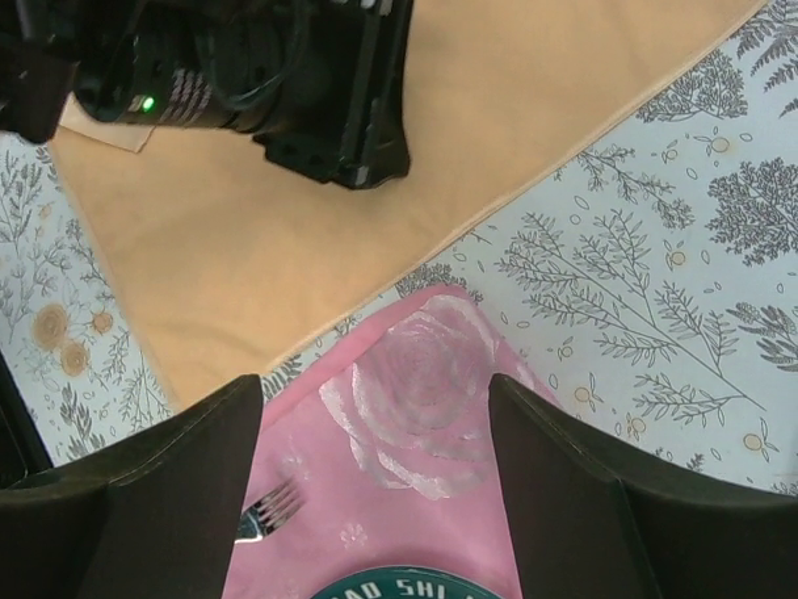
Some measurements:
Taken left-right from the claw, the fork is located 64mm left.
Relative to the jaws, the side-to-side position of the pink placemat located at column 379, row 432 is 2mm right.
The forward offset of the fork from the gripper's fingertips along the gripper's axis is 44mm.
